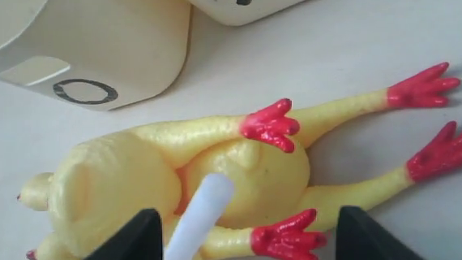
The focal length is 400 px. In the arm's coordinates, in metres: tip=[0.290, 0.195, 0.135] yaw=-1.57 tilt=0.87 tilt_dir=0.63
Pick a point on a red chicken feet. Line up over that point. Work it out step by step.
Red chicken feet: at (284, 241)
Going straight down, the gripper lands at: (328, 243)
Error right in the image ≈ -0.025 m
Error up in the image ≈ 0.001 m
Image right, in the arm's axes = (cos(yaw), sin(yaw)) = (cos(-1.57), sin(-1.57)) = (0.001, -1.000)
Image up, in the arm's axes = (-sin(yaw), cos(yaw)) = (1.000, 0.001)
Move = error right × image right + error up × image up = -0.025 × (0.001, -1.000) + 0.001 × (1.000, 0.001) = (0.001, 0.025) m
New position = tip + move = (0.290, 0.195) + (0.001, 0.025) = (0.291, 0.220) m
Distance to move = √(0.001² + 0.025²) = 0.025 m
Lined up before the move (within 0.02 m)? 0.025 ≥ 0.02, so no
